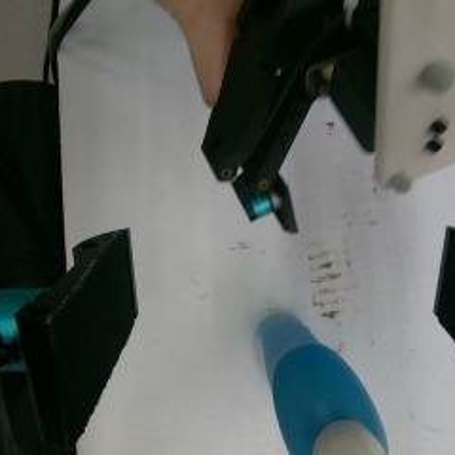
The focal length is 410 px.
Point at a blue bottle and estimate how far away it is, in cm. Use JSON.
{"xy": [330, 423], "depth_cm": 19.2}
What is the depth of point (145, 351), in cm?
37.3
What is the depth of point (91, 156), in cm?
38.5
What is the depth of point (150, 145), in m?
0.39
